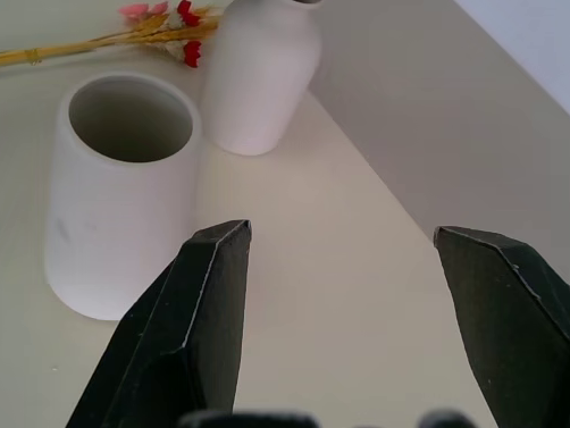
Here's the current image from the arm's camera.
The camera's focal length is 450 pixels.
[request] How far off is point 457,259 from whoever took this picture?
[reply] 9.3 centimetres
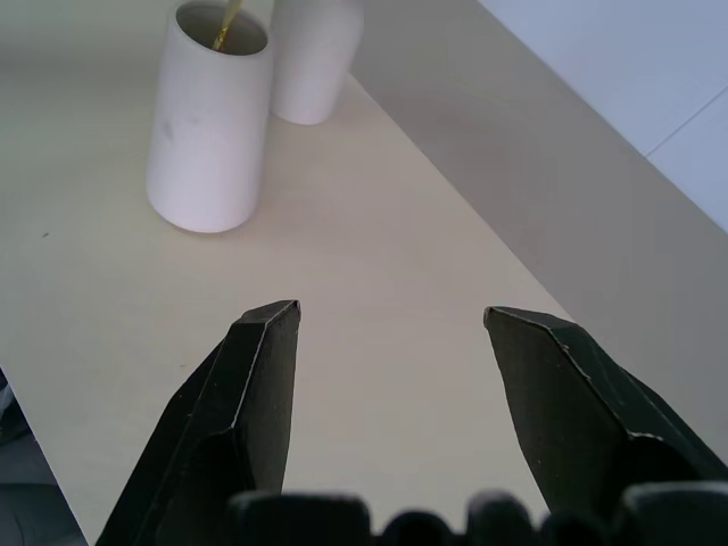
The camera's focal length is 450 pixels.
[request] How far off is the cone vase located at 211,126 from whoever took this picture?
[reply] 26.4 centimetres
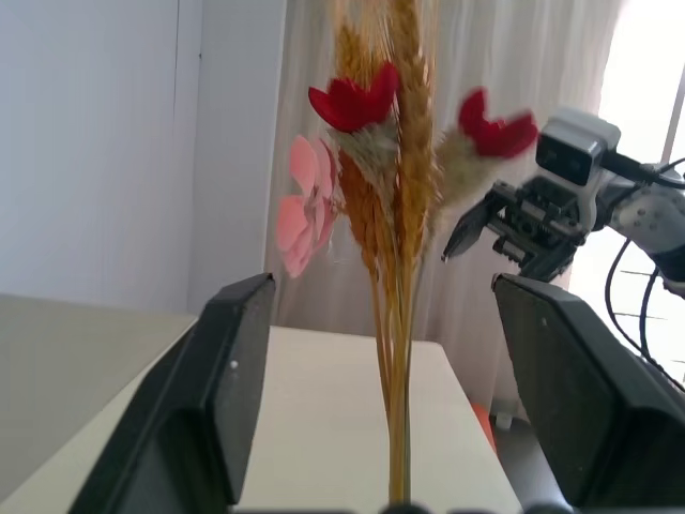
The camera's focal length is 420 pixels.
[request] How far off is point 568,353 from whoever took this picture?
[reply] 7.1 centimetres
